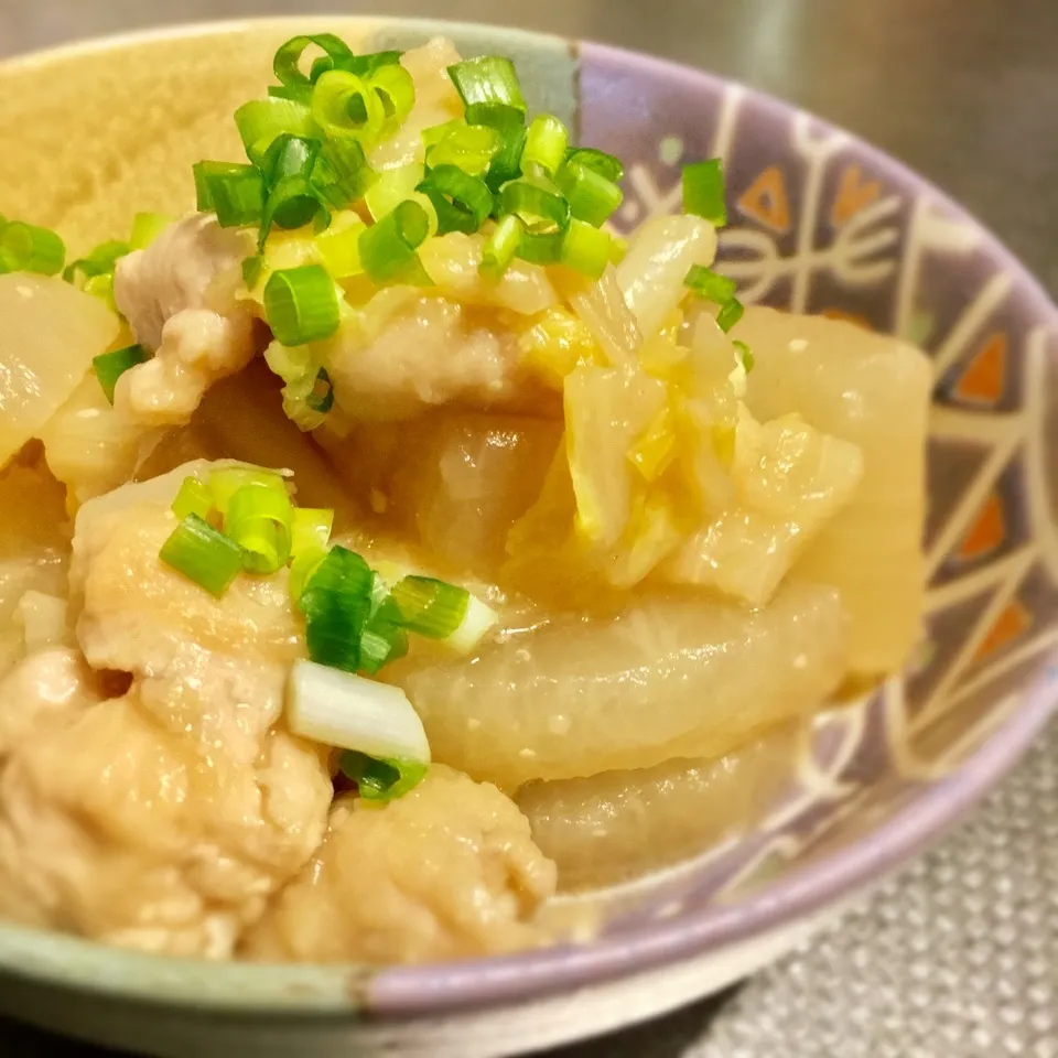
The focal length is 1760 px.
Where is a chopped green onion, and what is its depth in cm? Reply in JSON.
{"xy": [354, 713], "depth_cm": 19.4}
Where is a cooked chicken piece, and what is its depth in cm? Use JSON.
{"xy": [412, 882], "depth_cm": 18.8}
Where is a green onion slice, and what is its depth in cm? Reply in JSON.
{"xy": [337, 608], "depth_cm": 19.6}
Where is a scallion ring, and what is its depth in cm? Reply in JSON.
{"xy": [301, 304], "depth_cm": 19.7}
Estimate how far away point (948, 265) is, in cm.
24.3
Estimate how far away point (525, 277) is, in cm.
20.2
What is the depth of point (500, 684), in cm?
20.1
